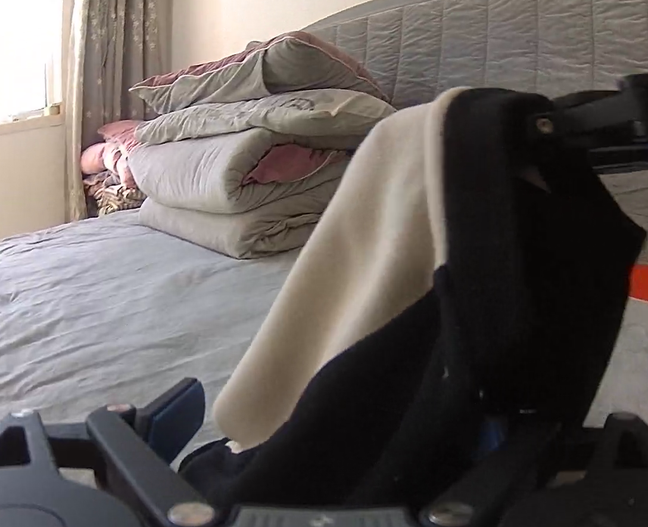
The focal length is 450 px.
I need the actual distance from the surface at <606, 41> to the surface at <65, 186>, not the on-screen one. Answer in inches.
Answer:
99 inches
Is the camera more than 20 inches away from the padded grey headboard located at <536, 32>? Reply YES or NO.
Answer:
YES
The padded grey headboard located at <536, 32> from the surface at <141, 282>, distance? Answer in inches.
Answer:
41 inches
